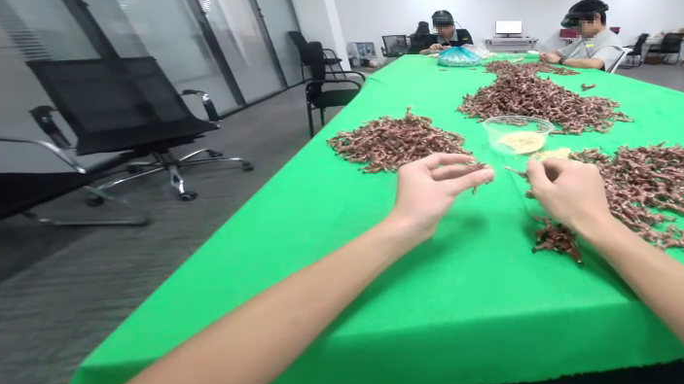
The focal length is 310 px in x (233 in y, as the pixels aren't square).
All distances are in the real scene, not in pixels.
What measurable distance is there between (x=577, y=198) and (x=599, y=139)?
39.3 cm

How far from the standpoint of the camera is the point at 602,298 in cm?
24.2

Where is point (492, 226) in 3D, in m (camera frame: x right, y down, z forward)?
(0.177, 0.064, 0.366)

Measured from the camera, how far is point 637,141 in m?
0.451

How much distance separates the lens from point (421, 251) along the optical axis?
361 millimetres

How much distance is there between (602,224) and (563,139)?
1.297 feet

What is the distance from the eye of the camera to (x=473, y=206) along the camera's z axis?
41.5cm

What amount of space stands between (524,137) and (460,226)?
0.321 metres

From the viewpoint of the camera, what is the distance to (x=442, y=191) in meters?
0.315

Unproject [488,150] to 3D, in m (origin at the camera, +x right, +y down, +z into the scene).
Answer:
(0.268, -0.098, 0.553)

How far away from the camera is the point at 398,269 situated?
0.349 metres

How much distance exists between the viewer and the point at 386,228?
12.30 inches

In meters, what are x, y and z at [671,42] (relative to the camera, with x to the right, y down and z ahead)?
(7.369, -4.545, 4.360)

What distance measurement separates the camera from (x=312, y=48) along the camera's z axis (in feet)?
7.553

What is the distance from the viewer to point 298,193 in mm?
543
